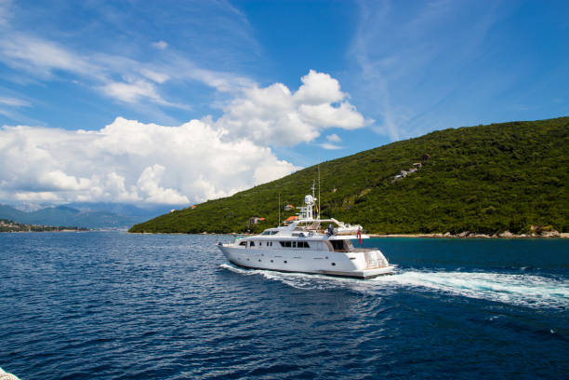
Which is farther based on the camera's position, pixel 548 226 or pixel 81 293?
pixel 548 226

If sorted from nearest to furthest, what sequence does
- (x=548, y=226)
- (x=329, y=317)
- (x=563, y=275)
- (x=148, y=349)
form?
1. (x=148, y=349)
2. (x=329, y=317)
3. (x=563, y=275)
4. (x=548, y=226)

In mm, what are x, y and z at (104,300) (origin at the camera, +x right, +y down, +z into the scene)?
(-14524, 8894, 25641)

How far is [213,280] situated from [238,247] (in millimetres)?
7517

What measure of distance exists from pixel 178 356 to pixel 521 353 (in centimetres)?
1579

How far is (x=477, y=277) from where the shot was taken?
31.4m

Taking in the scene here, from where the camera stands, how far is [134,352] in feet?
50.5

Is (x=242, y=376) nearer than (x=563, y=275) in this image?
Yes

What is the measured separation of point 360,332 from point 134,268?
117 feet

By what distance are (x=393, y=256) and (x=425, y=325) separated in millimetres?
35397

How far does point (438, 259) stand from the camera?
4662 cm

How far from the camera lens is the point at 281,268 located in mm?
36812

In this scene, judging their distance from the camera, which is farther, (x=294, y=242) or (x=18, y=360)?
(x=294, y=242)

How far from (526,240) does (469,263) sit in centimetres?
4202

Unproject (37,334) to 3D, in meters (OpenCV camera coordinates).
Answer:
(-13.92, 8.15, 17.91)

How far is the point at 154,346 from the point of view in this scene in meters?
16.2

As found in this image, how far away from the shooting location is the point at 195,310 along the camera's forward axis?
2266 cm

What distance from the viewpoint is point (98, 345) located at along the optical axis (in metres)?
16.4

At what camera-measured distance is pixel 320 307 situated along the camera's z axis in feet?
75.2

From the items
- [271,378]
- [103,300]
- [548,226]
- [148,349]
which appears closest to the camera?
[271,378]

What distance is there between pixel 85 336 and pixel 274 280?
18.3 metres

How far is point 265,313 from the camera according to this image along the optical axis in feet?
71.5

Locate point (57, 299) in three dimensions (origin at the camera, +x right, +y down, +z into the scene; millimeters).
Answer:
(-18620, 8948, 26016)
